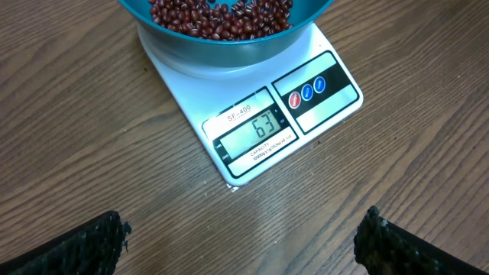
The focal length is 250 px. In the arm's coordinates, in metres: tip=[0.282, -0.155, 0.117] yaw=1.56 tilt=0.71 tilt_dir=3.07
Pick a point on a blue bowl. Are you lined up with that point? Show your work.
Blue bowl: at (221, 53)
Spot straight below the gripper: (235, 212)
Error right in the image ≈ -0.013 m
Error up in the image ≈ 0.099 m
Image right, in the arm's axes = (cos(yaw), sin(yaw)) = (cos(1.56), sin(1.56)) = (0.011, 1.000)
Image up, in the arm's axes = (-sin(yaw), cos(yaw)) = (-1.000, 0.011)
Move = error right * image right + error up * image up = -0.013 * (0.011, 1.000) + 0.099 * (-1.000, 0.011) = (-0.099, -0.012) m
New position = tip + move = (0.282, -0.155) + (-0.099, -0.012) = (0.183, -0.167) m
Length of the move = sqrt((-0.099)^2 + (-0.012)^2) = 0.100 m
Lined up (within 0.02 m)? 0.100 >= 0.02, so no
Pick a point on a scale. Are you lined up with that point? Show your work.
Scale: at (258, 107)
Spot straight below the gripper: (235, 212)
Error right in the image ≈ 0.017 m
Error up in the image ≈ 0.091 m
Image right, in the arm's axes = (cos(yaw), sin(yaw)) = (cos(1.56), sin(1.56)) = (0.011, 1.000)
Image up, in the arm's axes = (-sin(yaw), cos(yaw)) = (-1.000, 0.011)
Move = error right * image right + error up * image up = 0.017 * (0.011, 1.000) + 0.091 * (-1.000, 0.011) = (-0.091, 0.018) m
New position = tip + move = (0.282, -0.155) + (-0.091, 0.018) = (0.191, -0.137) m
Length of the move = sqrt((-0.091)^2 + 0.018^2) = 0.093 m
Lined up (within 0.02 m)? 0.093 >= 0.02, so no
